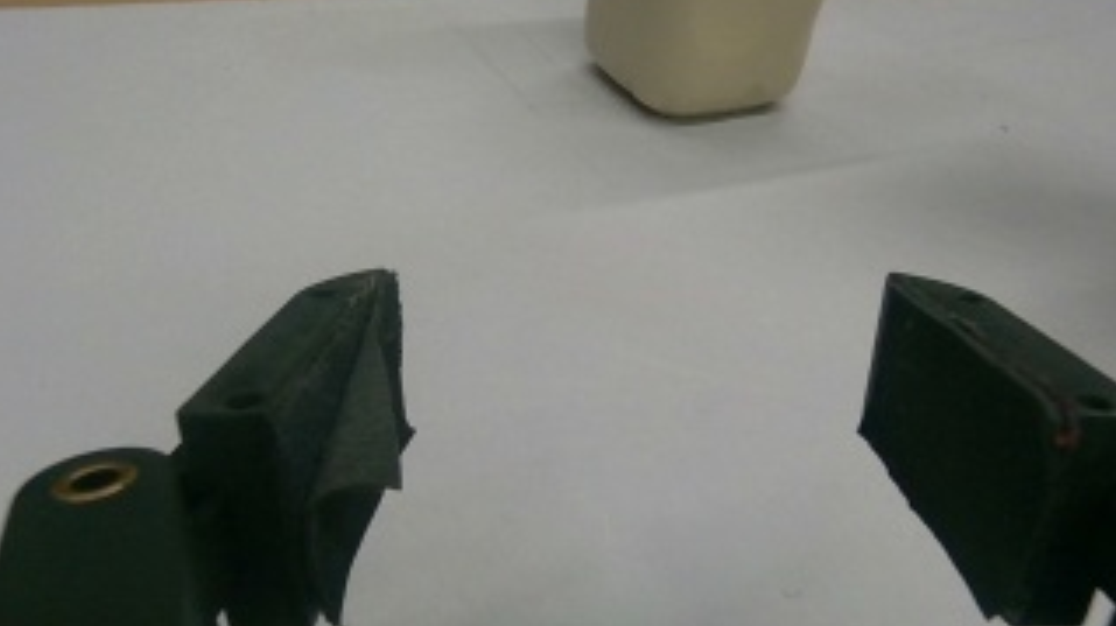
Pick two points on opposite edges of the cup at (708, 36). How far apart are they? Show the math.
Actual size ≈ 9.6 cm
Endpoints: (585, 36), (809, 36)
Size in the image = 809 − 585 = 224 px
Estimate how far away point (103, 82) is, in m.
0.30
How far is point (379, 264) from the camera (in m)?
0.23
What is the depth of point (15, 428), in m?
0.17
